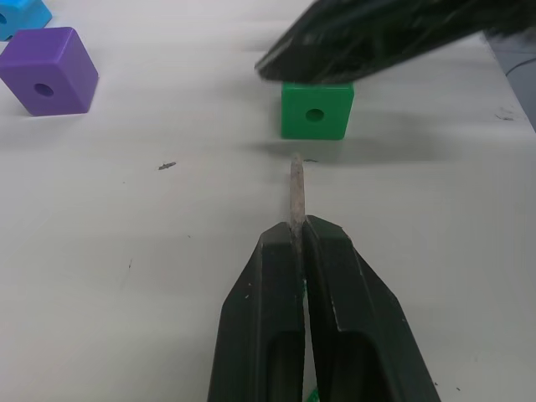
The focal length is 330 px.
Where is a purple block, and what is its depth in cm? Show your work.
Pixel: (47, 67)
Edge pixels: (45, 28), (51, 115)
Size in pixels = √((51 − 45)² + (115 − 28)²) = 87 px
True size ≈ 3.9 cm
Depth = focal length × true size / size in pixels = 330 × 3.9 / 87 = 14.8 cm
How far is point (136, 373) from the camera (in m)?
0.10
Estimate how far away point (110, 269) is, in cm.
11.6
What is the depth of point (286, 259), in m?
0.07
